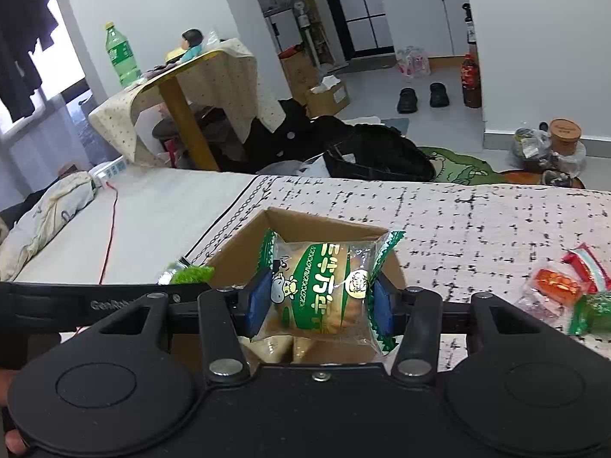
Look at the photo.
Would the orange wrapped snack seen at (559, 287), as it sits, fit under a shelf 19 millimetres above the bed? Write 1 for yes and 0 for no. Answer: 0
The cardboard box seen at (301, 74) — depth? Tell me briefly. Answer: Roughly 1935 millimetres from the viewpoint.
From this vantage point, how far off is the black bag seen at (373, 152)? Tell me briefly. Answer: Estimated at 1107 millimetres.
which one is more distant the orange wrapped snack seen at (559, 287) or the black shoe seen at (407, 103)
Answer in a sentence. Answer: The black shoe, it's more distant.
